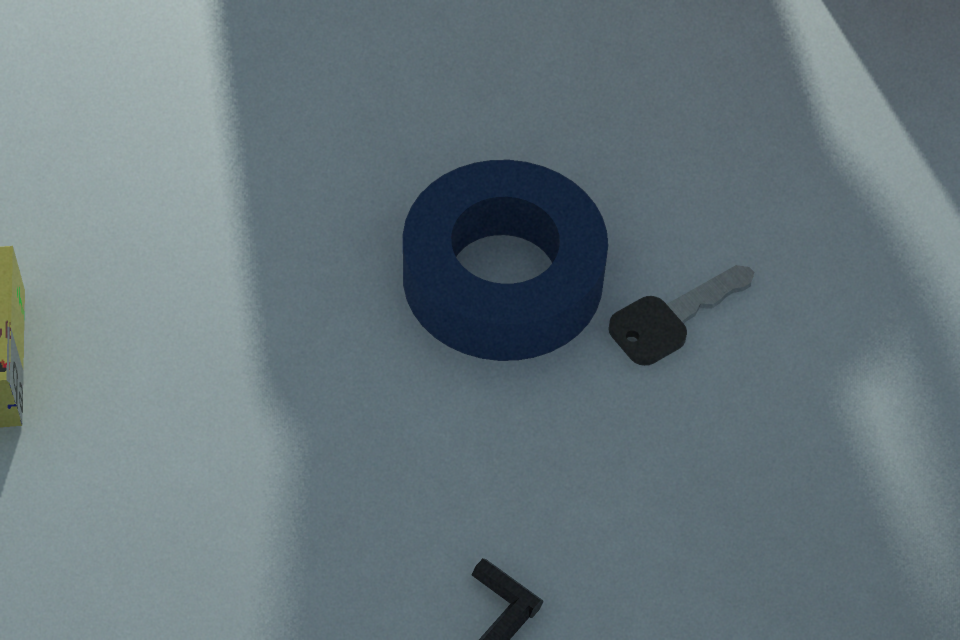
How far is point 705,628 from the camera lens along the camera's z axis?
538mm

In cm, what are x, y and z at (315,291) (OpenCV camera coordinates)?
(-4.9, -0.9, 59.8)

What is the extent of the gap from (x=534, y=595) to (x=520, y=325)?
8.0 centimetres

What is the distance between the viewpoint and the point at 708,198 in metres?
0.622

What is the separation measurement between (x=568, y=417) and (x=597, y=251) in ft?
0.164

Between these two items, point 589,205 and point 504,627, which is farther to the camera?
point 589,205

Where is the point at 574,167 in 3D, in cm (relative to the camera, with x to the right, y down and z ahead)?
(3.0, -4.8, 62.8)

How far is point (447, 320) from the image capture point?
1.894 ft

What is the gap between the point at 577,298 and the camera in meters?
0.576

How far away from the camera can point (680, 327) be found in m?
0.590

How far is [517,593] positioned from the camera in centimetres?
53.6

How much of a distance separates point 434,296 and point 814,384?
114 mm

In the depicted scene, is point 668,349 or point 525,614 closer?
point 525,614

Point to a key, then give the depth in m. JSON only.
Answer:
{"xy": [669, 319], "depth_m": 0.592}

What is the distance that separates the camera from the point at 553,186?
1.965 ft

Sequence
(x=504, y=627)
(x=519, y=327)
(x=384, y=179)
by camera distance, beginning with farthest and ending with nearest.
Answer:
(x=384, y=179), (x=519, y=327), (x=504, y=627)

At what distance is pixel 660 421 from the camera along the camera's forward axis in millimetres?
575

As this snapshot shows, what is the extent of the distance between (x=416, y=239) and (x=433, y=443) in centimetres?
6.2
